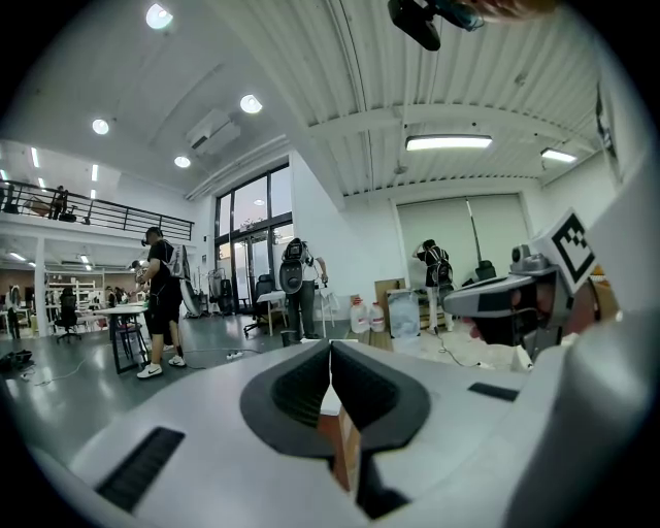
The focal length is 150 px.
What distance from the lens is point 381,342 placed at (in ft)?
7.56

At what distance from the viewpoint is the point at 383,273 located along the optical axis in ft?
10.41

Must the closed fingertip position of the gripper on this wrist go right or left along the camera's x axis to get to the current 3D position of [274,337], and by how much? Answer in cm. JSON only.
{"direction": "left", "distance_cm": 95.0}

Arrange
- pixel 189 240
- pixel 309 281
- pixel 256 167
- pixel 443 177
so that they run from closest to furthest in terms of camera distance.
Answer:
pixel 309 281, pixel 443 177, pixel 256 167, pixel 189 240

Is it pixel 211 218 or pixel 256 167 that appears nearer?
pixel 256 167

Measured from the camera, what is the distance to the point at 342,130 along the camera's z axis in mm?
1447

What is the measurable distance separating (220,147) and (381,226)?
539.0 centimetres

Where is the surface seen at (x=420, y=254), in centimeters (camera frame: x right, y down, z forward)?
(155.3, -16.4, 242.3)

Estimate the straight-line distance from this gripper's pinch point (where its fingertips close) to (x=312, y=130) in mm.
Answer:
2106

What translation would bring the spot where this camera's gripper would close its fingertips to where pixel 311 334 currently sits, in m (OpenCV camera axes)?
(-0.261, 1.023, 2.127)

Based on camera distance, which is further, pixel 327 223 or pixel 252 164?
pixel 252 164

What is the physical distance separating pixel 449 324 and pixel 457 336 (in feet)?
1.02

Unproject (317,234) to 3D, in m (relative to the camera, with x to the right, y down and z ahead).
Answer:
(-0.270, -0.682, 3.582)

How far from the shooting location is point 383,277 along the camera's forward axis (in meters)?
3.17

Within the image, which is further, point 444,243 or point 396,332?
point 444,243

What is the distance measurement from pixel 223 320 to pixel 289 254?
3.49m

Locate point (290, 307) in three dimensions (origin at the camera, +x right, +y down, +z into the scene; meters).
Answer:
(-0.590, 0.679, 2.313)

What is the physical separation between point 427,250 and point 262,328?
3.57 m

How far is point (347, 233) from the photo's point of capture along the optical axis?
11.161 feet

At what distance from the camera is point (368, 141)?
5.896 feet

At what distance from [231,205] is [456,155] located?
21.268 feet

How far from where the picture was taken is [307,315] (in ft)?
7.44

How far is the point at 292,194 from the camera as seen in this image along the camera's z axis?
3840 millimetres

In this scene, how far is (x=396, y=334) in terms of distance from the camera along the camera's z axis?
2.52 metres

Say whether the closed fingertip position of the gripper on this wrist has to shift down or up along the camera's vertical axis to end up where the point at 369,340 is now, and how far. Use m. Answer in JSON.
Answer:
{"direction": "down", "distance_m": 1.228}

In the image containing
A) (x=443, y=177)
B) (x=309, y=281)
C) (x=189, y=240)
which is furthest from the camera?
(x=189, y=240)

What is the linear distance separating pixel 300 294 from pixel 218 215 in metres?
5.38
